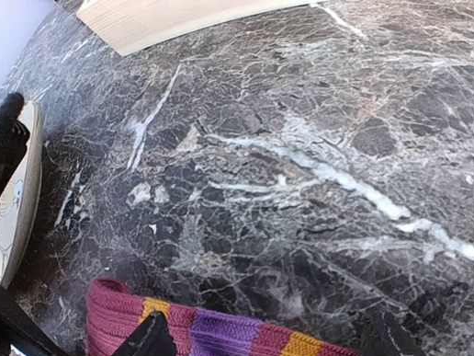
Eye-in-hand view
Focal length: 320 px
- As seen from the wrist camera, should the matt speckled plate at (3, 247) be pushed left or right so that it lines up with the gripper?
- right
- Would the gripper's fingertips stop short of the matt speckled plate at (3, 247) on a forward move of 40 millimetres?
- yes
